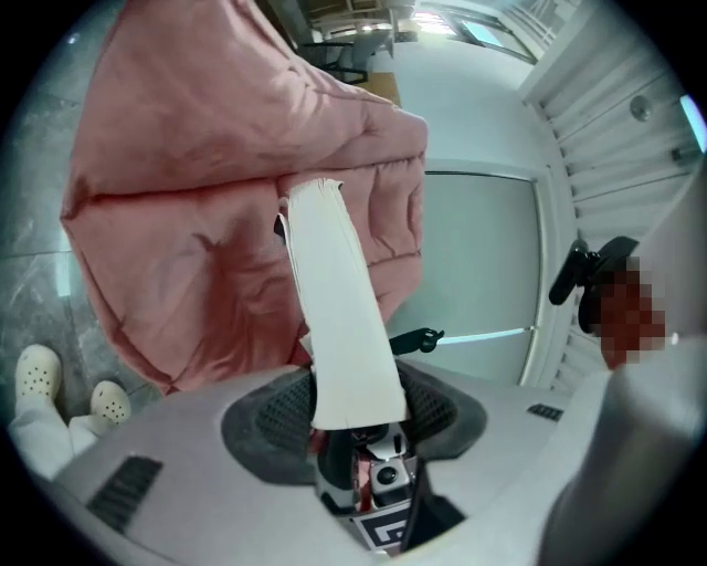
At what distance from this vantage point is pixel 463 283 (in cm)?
118.6

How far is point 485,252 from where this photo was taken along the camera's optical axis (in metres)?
1.093

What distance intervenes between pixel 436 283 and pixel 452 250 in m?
0.295

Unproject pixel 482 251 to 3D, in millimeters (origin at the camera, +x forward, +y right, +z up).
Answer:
(1104, 991, 243)

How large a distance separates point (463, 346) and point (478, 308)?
1.112 ft

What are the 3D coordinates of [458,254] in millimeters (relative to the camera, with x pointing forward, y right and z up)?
(1186, 823, 220)

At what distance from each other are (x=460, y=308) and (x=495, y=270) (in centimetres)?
41.7

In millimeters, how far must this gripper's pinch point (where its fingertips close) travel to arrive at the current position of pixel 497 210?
1565

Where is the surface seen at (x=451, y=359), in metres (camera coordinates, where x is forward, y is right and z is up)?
(1.231, 0.820, -0.658)

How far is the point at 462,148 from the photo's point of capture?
34.80 inches

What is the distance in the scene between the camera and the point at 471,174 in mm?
966

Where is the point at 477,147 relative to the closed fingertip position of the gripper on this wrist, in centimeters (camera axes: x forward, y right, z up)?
(72.1, 87.0, 102.0)

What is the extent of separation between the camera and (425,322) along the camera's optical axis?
4.352 feet

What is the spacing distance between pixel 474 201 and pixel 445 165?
0.360 m

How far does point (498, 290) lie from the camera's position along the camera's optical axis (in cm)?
106.7

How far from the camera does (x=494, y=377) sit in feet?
3.634

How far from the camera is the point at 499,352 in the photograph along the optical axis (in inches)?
42.71

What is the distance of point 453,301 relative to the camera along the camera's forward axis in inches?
48.28

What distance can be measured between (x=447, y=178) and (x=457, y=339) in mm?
1288

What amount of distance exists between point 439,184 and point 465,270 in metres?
0.706
